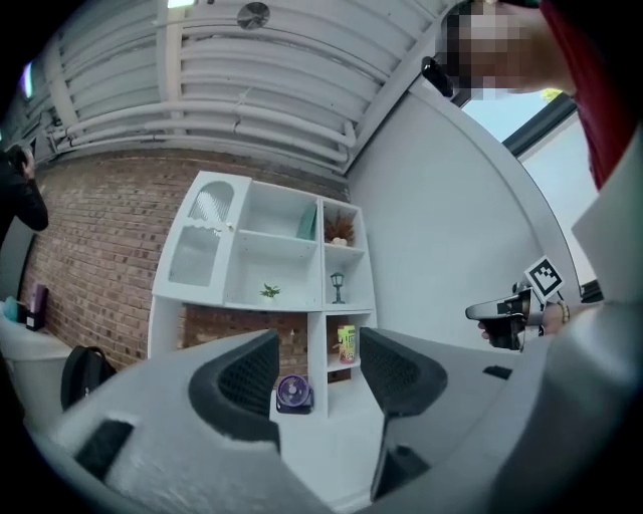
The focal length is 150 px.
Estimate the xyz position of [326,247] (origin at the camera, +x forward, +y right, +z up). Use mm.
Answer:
(796, 20, 42)

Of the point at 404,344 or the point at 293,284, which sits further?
the point at 293,284

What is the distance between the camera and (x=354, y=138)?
115.4 centimetres

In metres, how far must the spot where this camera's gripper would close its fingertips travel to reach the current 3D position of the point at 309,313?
0.730

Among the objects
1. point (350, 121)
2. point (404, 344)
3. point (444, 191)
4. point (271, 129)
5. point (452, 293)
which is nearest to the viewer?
point (404, 344)

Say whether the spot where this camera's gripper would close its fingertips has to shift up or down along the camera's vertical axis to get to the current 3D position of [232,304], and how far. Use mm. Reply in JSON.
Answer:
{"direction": "down", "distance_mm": 137}

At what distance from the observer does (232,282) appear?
0.645m

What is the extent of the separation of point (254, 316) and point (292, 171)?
1315 mm

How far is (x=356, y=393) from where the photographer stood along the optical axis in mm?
696

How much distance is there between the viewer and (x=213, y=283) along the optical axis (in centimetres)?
50.0

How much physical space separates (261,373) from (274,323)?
0.863 metres

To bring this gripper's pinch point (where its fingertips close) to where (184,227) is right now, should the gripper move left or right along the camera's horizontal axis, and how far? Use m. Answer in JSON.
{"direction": "left", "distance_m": 0.609}

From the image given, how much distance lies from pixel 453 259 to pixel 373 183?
0.926 meters

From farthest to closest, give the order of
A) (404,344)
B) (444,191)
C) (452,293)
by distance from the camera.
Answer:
(444,191), (452,293), (404,344)

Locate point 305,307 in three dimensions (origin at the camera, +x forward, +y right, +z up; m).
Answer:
(0.624, -0.070, -0.223)

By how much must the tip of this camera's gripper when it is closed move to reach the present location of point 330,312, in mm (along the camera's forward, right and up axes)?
(545, 27, -204)

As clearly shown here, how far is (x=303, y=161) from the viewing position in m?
1.362

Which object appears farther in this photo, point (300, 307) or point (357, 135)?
point (357, 135)

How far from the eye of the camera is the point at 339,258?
3.089 ft

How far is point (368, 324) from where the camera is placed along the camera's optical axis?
29.17 inches

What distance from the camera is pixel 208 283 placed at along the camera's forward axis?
1.627 feet

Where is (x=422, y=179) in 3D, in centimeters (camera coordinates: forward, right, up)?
(77.3, 61.3, 46.8)

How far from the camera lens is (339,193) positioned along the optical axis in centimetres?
150.2

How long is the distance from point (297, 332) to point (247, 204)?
812mm

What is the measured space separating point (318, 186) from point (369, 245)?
0.771m

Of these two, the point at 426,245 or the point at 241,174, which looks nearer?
the point at 426,245

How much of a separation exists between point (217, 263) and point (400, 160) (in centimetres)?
130.6
